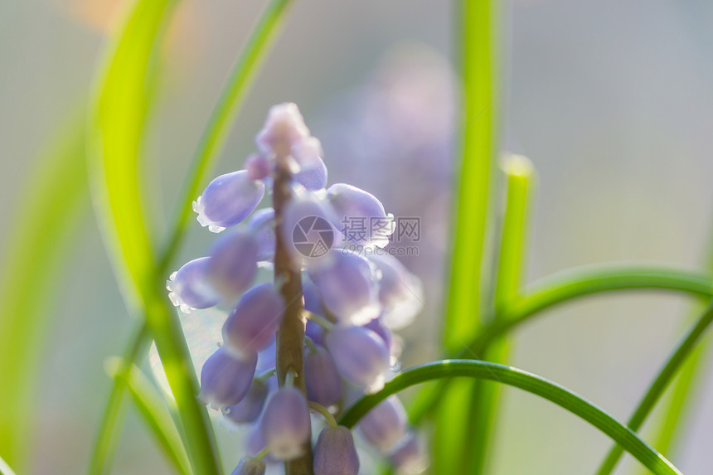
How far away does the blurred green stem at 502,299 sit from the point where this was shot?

Approx. 84 millimeters.

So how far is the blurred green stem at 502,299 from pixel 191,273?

Approx. 30 millimeters.

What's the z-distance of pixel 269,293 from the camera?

Approx. 63 millimeters.

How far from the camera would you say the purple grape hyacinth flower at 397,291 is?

Approx. 70 millimeters.

